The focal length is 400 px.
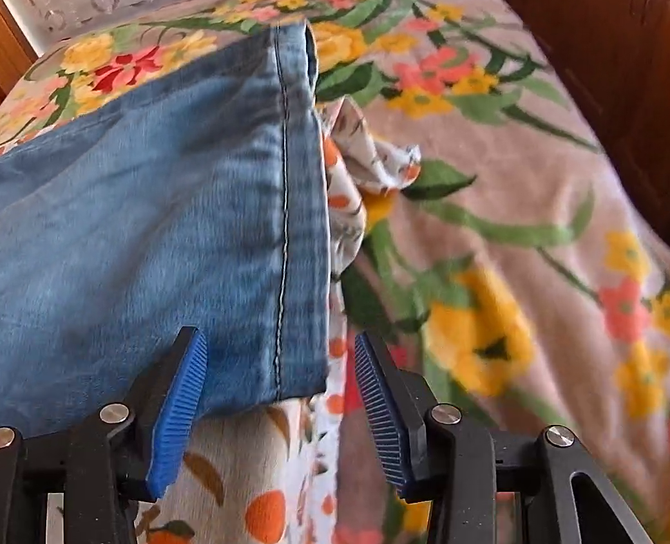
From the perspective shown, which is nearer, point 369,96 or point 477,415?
point 477,415

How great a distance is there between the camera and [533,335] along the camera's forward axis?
1.124ft

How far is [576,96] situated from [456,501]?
1.47 meters

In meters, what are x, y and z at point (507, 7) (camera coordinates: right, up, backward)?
(0.413, 0.573, -0.687)

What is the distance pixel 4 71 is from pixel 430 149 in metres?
2.13

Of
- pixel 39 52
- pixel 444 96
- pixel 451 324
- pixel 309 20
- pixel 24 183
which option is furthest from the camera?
pixel 39 52

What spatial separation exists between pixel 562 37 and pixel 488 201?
114.9cm

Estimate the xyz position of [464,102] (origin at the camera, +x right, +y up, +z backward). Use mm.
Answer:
(200, 245, -533)

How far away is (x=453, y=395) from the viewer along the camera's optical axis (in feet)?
1.08

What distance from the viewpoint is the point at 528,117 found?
0.50 meters

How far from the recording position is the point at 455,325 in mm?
361

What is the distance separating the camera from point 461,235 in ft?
1.34

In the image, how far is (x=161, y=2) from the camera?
1426 millimetres

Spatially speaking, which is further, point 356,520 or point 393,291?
point 393,291

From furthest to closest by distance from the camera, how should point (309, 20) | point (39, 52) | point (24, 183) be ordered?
point (39, 52) → point (309, 20) → point (24, 183)

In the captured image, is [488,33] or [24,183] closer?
[24,183]

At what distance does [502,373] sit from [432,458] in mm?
298

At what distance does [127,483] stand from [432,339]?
32.5 cm

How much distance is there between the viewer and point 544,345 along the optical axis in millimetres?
336

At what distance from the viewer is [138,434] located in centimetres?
6.9

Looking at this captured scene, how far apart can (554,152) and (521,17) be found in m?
1.30

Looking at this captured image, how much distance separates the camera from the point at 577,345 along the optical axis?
0.33 m

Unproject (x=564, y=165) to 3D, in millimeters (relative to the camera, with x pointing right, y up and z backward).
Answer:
(300, 127, -439)
